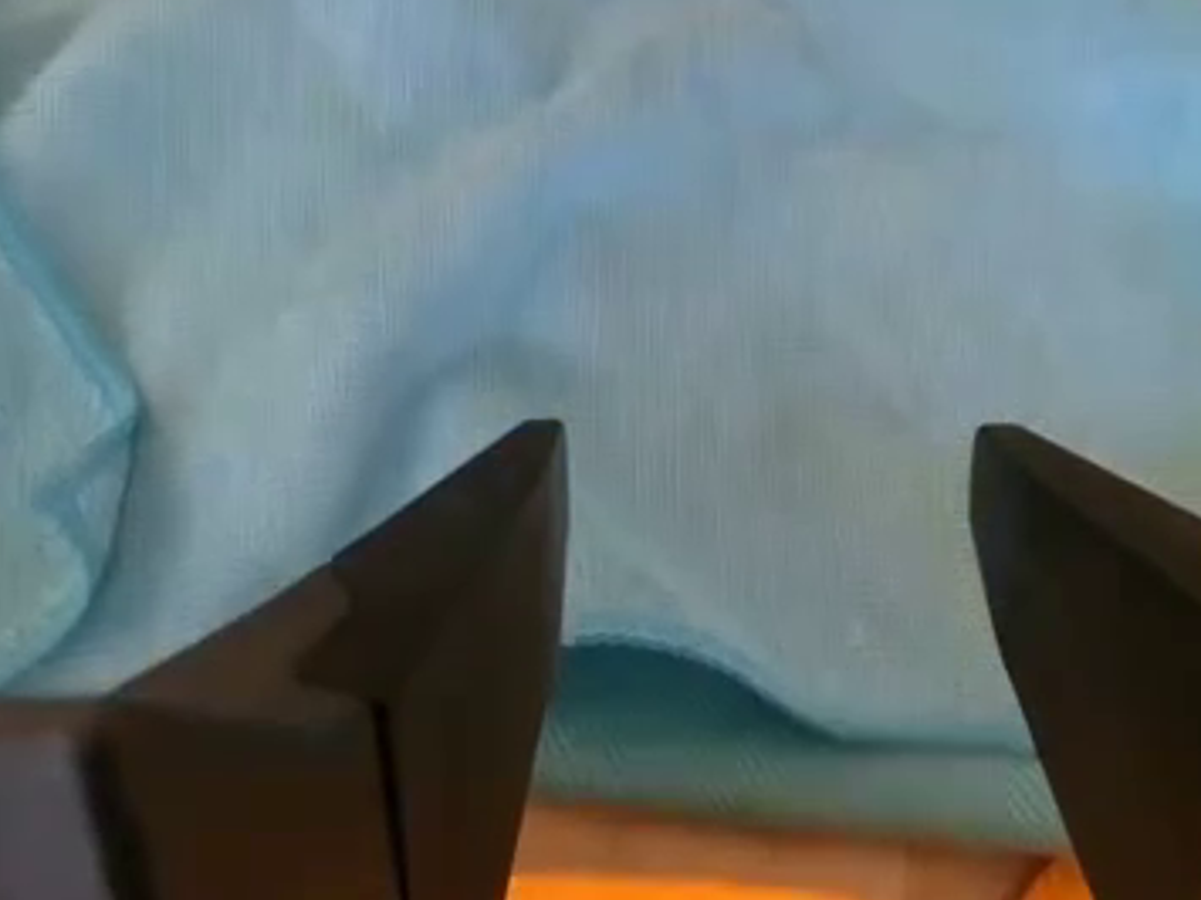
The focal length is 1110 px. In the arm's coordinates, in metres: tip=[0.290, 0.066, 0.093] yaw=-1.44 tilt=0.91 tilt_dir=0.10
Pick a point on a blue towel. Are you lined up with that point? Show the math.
Blue towel: at (614, 204)
Spot straight below the gripper: (733, 711)
Error right in the picture ≈ -0.024 m
Error up in the picture ≈ 0.106 m
Picture right, in the arm's axes = (cos(yaw), sin(yaw)) = (cos(-1.44), sin(-1.44)) = (0.130, -0.991)
Picture up, in the arm's axes = (-sin(yaw), cos(yaw)) = (0.991, 0.130)
Move = error right × picture right + error up × picture up = -0.024 × (0.130, -0.991) + 0.106 × (0.991, 0.130) = (0.102, 0.038) m
Target = tip + move = (0.290, 0.066) + (0.102, 0.038) = (0.392, 0.104) m
Length of the move = √(0.102² + 0.038²) = 0.109 m
Lined up (within 0.02 m)? 0.109 ≥ 0.02, so no
